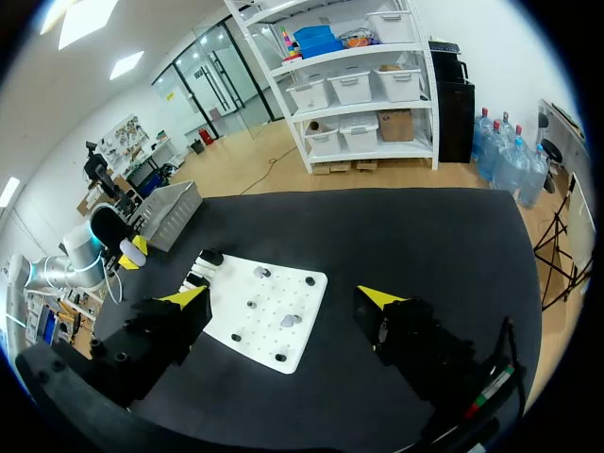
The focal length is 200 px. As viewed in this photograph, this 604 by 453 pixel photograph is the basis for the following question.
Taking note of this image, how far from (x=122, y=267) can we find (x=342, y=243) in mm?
800

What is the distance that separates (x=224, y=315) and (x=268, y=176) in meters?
1.94

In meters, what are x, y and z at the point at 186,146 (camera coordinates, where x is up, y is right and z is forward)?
(1.914, -2.691, 4.465)

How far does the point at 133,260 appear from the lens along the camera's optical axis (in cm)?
23.8

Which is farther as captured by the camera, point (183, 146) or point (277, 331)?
point (183, 146)

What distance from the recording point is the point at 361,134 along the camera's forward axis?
4.425 feet

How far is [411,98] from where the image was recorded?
96.1cm

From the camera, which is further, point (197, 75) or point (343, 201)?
point (197, 75)

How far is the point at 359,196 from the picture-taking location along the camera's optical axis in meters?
0.38

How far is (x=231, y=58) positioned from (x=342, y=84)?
2761 mm

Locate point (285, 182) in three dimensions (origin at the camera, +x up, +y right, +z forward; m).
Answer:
(0.362, -0.040, 1.910)

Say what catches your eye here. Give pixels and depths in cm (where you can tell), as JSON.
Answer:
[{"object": "board", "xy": [241, 326], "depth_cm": 27.6}, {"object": "box", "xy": [171, 202]}]

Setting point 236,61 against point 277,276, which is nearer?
point 277,276

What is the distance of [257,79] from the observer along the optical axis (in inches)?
113.27

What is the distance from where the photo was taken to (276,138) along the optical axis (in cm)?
280.5

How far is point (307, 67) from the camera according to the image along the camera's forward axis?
1441 mm

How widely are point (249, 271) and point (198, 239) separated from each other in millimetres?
222

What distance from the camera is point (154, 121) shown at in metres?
3.55
